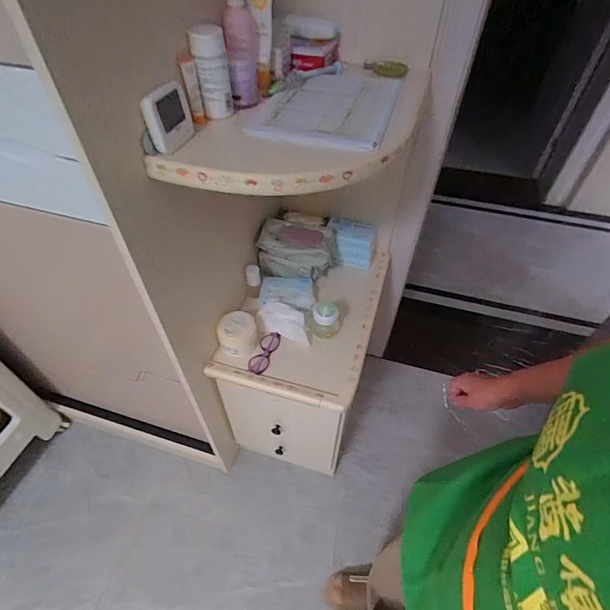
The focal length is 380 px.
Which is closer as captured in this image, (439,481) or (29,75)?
(29,75)

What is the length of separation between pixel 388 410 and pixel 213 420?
636 millimetres

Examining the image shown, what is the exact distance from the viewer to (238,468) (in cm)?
121.8

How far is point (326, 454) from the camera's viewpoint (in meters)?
1.163

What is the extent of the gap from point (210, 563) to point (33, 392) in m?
0.737

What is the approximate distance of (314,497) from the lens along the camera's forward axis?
1.169 meters

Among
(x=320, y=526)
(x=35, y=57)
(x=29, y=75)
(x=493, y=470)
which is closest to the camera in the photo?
(x=35, y=57)

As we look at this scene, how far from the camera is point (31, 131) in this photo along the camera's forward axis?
1.677ft

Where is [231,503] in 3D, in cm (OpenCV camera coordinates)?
(-22.9, 62.2, 115.6)

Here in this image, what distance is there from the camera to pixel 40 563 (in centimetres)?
104.1

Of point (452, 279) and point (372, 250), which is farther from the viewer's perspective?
point (452, 279)

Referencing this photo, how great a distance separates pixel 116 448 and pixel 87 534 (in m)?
0.251

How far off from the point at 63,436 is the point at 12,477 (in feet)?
0.546

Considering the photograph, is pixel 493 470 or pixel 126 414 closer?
pixel 493 470

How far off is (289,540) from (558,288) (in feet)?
5.690

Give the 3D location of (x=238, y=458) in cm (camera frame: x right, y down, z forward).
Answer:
(-22.2, 51.6, 124.2)

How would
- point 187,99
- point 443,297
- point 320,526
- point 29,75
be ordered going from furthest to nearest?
point 443,297
point 320,526
point 187,99
point 29,75

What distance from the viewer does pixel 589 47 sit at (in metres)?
1.909

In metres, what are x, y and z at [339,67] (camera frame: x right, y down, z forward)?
(0.072, -0.480, 0.787)

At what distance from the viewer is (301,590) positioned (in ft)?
3.331

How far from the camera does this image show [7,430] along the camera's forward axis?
1110 mm

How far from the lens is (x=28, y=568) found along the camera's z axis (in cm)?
102.8

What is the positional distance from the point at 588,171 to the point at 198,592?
2551mm
